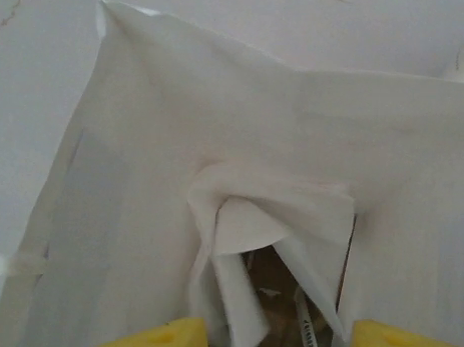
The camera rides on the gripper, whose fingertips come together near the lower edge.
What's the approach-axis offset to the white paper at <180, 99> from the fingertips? 6.5 cm
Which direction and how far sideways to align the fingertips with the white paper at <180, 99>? 3.3 cm left
